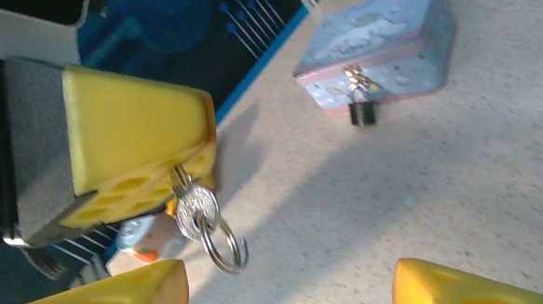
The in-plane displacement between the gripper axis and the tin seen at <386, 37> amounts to eleven centimetres to the right and zero centimetres up.
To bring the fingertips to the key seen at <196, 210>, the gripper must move three centimetres to the left, one centimetre up and two centimetres forward.
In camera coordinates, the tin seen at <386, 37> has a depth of forty centimetres.
